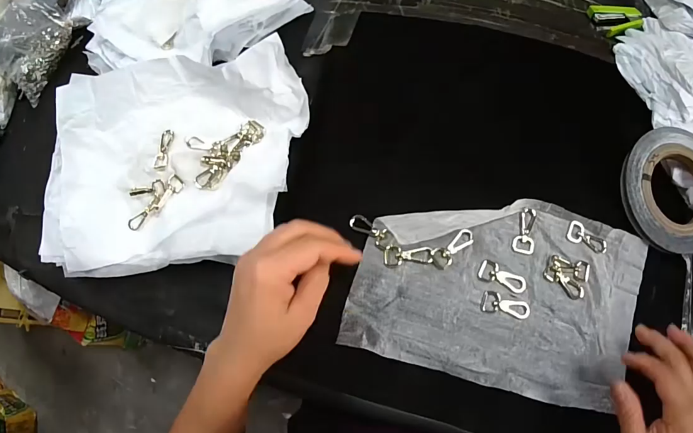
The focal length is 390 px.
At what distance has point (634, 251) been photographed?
0.330 meters

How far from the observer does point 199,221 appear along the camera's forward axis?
0.368m

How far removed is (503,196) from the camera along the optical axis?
46.9 cm

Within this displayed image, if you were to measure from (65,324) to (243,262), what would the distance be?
892mm

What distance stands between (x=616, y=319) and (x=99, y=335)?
1.176m

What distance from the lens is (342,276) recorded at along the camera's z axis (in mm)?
370

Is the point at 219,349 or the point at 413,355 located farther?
the point at 413,355

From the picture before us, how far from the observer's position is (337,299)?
1.190 feet

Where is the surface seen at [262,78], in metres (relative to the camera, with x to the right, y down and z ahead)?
(-0.086, -0.144, 0.373)

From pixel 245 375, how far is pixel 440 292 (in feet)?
0.637

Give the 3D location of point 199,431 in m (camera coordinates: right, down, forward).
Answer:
(-0.127, 0.175, 0.270)

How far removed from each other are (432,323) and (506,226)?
125 millimetres

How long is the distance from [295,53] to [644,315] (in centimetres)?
51.9

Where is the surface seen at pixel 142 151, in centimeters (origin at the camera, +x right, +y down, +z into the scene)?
(-23.6, -8.3, 40.1)

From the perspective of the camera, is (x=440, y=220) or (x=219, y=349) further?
(x=440, y=220)

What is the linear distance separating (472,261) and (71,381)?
5.273 feet

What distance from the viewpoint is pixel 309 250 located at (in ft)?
0.936

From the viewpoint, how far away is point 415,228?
1.150ft

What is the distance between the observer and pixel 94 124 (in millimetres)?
395

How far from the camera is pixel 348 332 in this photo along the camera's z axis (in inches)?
13.81
